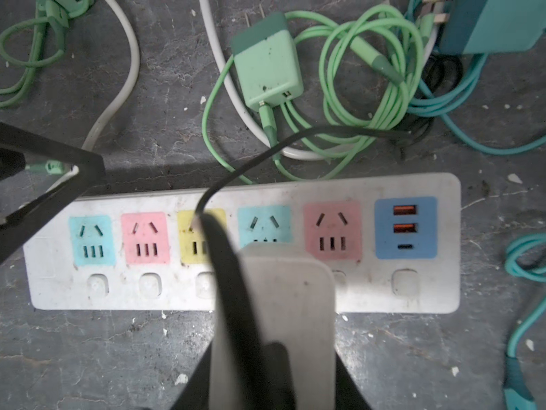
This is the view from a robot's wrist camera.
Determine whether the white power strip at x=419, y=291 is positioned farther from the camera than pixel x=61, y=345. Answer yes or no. no
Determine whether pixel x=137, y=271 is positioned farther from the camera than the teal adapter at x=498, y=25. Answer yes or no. yes
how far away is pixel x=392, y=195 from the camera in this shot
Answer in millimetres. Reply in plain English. Looking through the camera, pixel x=392, y=195 is about 136 mm away.
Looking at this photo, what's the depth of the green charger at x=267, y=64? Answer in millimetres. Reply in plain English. The green charger at x=267, y=64 appears at a camera distance of 153 mm.
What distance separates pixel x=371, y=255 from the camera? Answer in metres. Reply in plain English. The estimated depth of pixel x=371, y=255 from the camera is 0.141 m.
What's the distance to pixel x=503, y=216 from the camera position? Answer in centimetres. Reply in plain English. Pixel x=503, y=216 appears at a camera distance of 15.7 cm.
